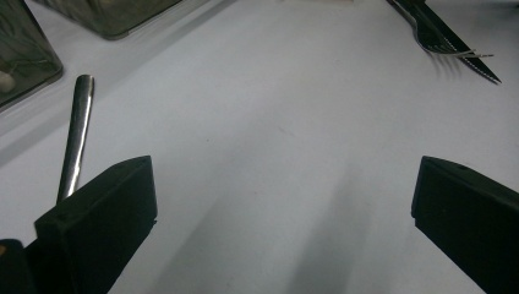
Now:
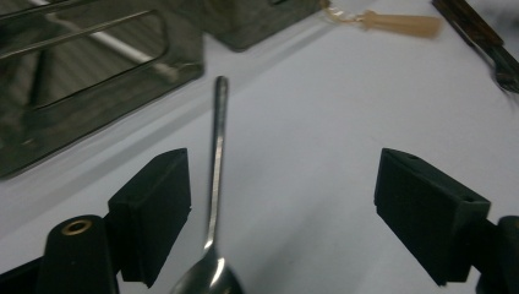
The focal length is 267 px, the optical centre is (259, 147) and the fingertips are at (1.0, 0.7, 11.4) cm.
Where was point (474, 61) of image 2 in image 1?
[396, 22]
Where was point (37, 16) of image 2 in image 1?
out of view
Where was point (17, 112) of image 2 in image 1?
out of view
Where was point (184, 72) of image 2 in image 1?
[19, 77]
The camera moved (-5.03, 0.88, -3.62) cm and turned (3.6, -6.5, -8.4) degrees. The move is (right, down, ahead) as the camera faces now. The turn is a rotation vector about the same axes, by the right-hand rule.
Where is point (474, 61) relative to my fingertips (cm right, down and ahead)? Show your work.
Match in image 1: (396, 22)
Lens distortion: small
Without the rotation = (396, 22) rotated by (-3.6, 6.5, 8.4) degrees = (449, 58)
Parallax in x = 449 - 474 = -25 px
Pixels from centre = 449 - 259 = 190 px
Depth = (focal length * move right - pixels from centre * move ahead) / parallax = (267 * (-5.03) - 190 * (-3.62)) / (-25) = (-1343.01 - (-687.8)) / (-25) = -655.21 / (-25) = 26.2 cm
Right of the camera: about 21.4 cm
Down from the camera: about -8.5 cm
From the fingertips = (right, down, depth) - fingertips = (21.4, -8.5, 26.2) - (1.0, 0.7, 11.4) = (20.4, -9.2, 14.8) cm
Between the fingers? no
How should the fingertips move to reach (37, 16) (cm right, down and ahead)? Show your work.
Match in image 1: out of view, so can't triangulate
Depth by eye: about 11.2 cm
Right of the camera = (x - centre x) * depth / focal length = (37 - 259) * 11.2 / 267 = -9.3 cm
Down from the camera = (y - centre y) * depth / focal length = (16 - 147) * 11.2 / 267 = -5.5 cm
From the fingertips = (right, down, depth) - fingertips = (-9.3, -5.5, 11.2) - (1.0, 0.7, 11.4) = (-10.3, -6.2, -0.2) cm
Between the fingers? no
